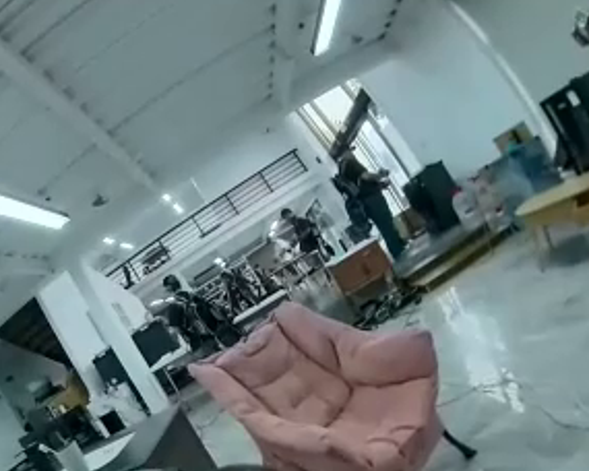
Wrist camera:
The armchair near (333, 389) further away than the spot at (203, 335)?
no
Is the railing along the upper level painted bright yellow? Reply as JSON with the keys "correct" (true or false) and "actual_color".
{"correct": false, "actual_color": "black"}
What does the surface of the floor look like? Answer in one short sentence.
The floor is pale grey and glossy, with bright light reflecting off it.
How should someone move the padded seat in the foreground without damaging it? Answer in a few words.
Lift it by its frame, don't drag it.
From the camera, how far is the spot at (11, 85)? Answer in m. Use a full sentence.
Relative to the camera, the spot at (11, 85) sits at a depth of 1.39 m.
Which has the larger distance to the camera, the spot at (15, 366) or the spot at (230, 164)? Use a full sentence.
Of the spot at (15, 366) and the spot at (230, 164), the one farther from the camera is the spot at (230, 164).
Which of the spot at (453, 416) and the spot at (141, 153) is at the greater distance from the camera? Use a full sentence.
Of the pair the spot at (453, 416) and the spot at (141, 153), the one farther out is the spot at (141, 153).
